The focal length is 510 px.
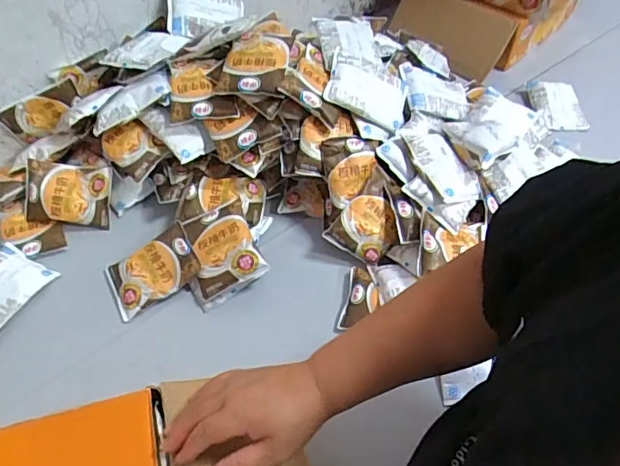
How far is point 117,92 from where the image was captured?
74.7 cm

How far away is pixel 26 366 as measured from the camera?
2.106ft

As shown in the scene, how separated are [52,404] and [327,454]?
0.340 metres

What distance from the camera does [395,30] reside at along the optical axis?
1.018m

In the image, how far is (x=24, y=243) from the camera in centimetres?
75.7

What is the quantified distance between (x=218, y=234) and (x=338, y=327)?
0.212 m

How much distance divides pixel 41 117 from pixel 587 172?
0.769m

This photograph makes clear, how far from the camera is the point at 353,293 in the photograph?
0.690 metres

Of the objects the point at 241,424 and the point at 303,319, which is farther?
the point at 303,319

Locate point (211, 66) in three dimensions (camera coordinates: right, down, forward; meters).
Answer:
(-0.146, -0.246, 0.746)

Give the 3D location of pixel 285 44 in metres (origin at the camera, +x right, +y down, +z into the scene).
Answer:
(-0.035, -0.276, 0.738)

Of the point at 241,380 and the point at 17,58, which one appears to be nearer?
the point at 241,380

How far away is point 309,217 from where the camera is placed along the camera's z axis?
2.588ft

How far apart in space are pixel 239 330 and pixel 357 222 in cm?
22.3

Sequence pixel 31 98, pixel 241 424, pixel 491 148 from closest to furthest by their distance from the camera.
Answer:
pixel 241 424, pixel 491 148, pixel 31 98

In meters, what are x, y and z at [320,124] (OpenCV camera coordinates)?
(0.014, -0.152, 0.711)

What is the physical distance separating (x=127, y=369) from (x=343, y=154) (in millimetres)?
409

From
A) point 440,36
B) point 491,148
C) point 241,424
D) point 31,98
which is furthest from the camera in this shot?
point 440,36

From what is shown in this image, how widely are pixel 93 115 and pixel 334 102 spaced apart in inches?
13.96

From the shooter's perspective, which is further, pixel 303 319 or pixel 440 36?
pixel 440 36

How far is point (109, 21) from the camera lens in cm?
80.7

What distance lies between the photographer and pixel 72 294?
0.718m

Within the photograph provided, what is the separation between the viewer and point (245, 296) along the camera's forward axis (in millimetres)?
717
